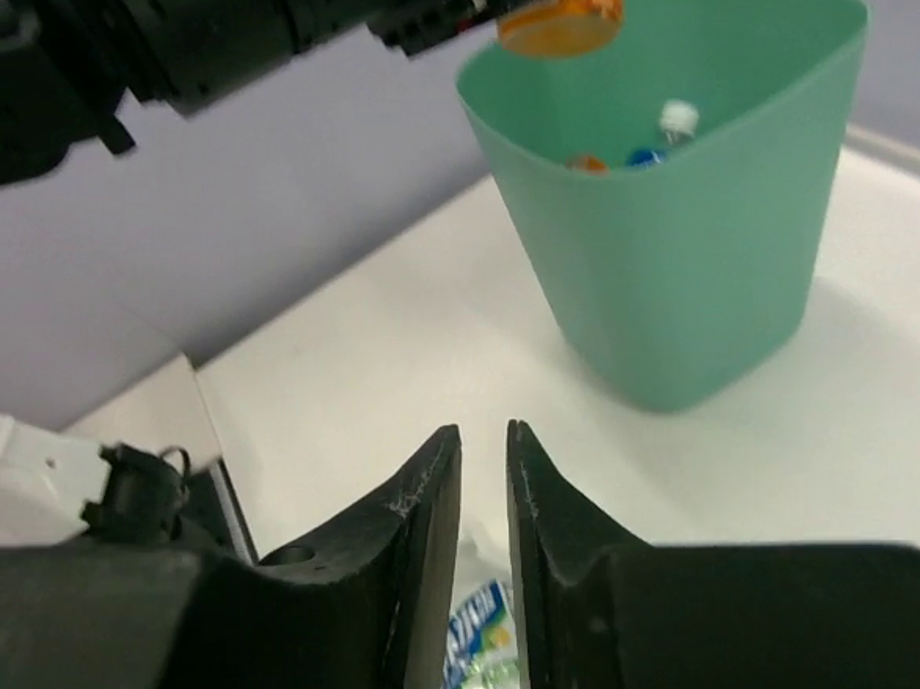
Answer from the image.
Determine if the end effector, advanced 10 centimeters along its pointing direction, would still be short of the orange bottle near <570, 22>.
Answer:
Yes
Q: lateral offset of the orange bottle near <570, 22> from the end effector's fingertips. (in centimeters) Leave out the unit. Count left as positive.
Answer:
-3.8
